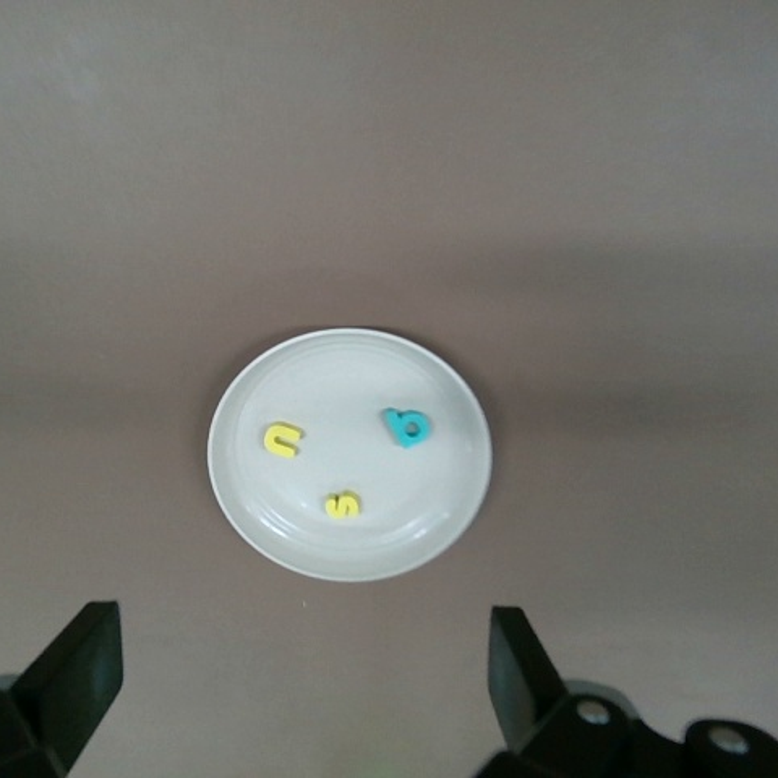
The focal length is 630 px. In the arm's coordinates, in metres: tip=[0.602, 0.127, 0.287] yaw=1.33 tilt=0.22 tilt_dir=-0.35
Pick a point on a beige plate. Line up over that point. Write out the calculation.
Beige plate: pixel (318, 376)
Going straight down, the gripper lands at: (342, 344)
Gap right in the image ~ -0.017 m
Gap up in the image ~ -0.026 m
Image right, in the arm's axes = (cos(yaw), sin(yaw)) = (cos(1.33), sin(1.33)) = (0.238, 0.971)
Image up, in the arm's axes = (-sin(yaw), cos(yaw)) = (-0.971, 0.238)
Move = gap right * image right + gap up * image up = -0.017 * (0.238, 0.971) + (-0.026) * (-0.971, 0.238) = (0.021, -0.023) m
New position = tip + move = (0.602, 0.127) + (0.021, -0.023) = (0.623, 0.104) m
Length of the move = sqrt(0.021**2 + (-0.023)**2) = 0.031 m
Lined up before the move (within 0.02 m)? 0.031 >= 0.02, so no
